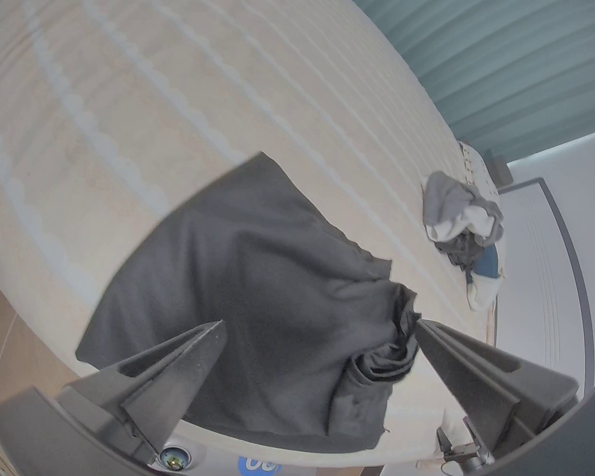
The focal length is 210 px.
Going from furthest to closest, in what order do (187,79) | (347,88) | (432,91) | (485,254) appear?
(432,91) → (485,254) → (347,88) → (187,79)

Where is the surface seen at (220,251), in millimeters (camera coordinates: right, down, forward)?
(-55, 10, 143)

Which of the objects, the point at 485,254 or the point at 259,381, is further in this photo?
the point at 485,254

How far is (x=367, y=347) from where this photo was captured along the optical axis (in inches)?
7.58

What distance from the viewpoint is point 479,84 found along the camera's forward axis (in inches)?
31.40

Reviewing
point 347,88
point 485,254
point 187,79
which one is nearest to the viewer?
point 187,79

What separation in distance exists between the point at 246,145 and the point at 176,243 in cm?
11.2

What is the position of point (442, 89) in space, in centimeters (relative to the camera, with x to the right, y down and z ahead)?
(95.5, -99.5, 97.2)

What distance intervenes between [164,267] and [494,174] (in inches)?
71.29

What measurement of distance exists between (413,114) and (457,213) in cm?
37.6

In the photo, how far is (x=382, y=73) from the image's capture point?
45.7cm

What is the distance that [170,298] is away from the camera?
0.12 m

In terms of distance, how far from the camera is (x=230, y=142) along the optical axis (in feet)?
0.58

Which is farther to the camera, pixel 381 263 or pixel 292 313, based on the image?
pixel 381 263

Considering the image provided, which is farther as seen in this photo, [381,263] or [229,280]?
[381,263]

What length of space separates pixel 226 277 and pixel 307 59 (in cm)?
34.4

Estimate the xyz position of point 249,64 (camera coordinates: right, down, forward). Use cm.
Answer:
(-6.3, -21.0, 20.1)

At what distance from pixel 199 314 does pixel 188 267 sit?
0.106 ft

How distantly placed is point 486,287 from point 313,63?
679 millimetres

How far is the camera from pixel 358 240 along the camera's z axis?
243 mm

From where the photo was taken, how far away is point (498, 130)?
946 millimetres

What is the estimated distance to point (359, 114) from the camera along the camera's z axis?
31.2 centimetres

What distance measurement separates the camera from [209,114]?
6.60 inches
